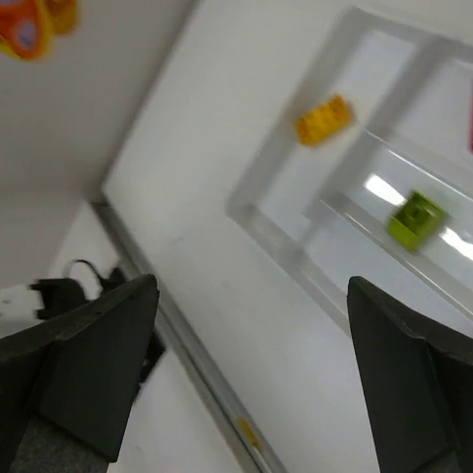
**Which side of the frame, right or left, holds the orange lego located at (330, 117)?
a) left
b) right**
b

**Suppose a toy car drives from the orange lego located at (330, 117) straight to the photo's left side. Does it have to cross the middle of the photo?
a) yes
b) no**
a

